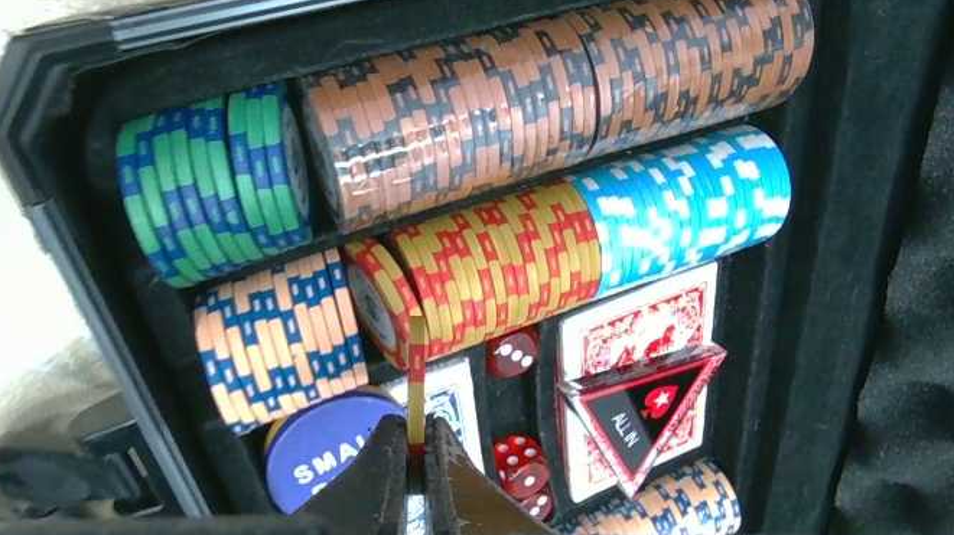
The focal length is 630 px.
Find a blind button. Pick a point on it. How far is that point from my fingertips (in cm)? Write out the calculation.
Where the fingertips would meet: pixel (417, 435), depth ≈ 14.8 cm
Blind button: pixel (324, 459), depth ≈ 18.6 cm
Forward = object depth − fingertip depth = 18.6 − 14.8 = 3.8 cm
Right of the fingertips ≈ -2.8 cm
Down from the fingertips ≈ 1.4 cm
Straight-line distance = √(forward² + right² + down²) = √(3.8² + (-2.8)² + 1.4²) = 4.9 cm
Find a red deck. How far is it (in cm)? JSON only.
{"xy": [640, 332], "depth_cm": 22.6}
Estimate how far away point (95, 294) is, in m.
0.126
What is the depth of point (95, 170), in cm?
12.5
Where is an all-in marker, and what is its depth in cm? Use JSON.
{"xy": [640, 410], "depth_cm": 23.3}
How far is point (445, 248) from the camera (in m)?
0.166
